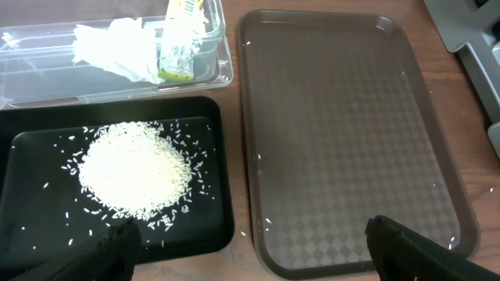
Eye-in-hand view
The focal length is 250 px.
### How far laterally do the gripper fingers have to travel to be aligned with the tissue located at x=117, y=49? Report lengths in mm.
left by 187 millimeters

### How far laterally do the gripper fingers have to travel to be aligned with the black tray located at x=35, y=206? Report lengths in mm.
left by 251 millimeters

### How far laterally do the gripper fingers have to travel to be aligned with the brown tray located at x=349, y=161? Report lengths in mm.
right by 139 millimeters

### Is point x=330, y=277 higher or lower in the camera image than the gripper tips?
lower

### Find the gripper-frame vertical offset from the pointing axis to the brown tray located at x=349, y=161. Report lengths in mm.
down by 112 millimeters

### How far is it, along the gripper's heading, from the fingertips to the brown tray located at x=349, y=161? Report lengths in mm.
240 millimeters

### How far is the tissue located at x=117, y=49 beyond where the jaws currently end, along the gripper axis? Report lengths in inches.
12 inches

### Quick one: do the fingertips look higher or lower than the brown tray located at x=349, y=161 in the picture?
lower

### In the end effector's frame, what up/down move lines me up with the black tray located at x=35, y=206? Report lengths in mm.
down by 125 millimeters

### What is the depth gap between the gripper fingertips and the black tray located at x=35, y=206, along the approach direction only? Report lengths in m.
0.16 meters

